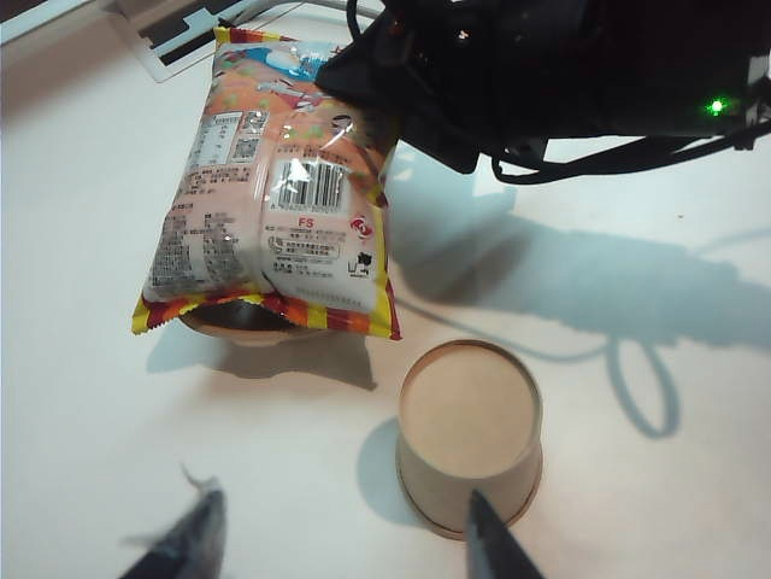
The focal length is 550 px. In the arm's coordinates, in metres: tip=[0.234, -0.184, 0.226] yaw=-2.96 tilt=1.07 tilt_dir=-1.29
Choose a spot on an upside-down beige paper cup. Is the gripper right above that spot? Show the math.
Upside-down beige paper cup: pixel (468, 428)
Where the gripper would land: below the image
Offset right in the image ≈ 0.019 m
Offset up in the image ≈ 0.045 m
Image right, in the arm's axes = (cos(yaw), sin(yaw)) = (cos(-2.96), sin(-2.96)) = (-0.984, -0.181)
Image up, in the arm's axes = (-sin(yaw), cos(yaw)) = (0.181, -0.984)
Move = offset right * image right + offset up * image up = 0.019 * (-0.984, -0.181) + 0.045 * (0.181, -0.984) = (-0.011, -0.048) m
New position = tip + move = (0.234, -0.184) + (-0.011, -0.048) = (0.223, -0.232) m
Length of the move = sqrt((-0.011)^2 + (-0.048)^2) = 0.049 m
Lined up (within 0.02 m)? 0.049 >= 0.02, so no
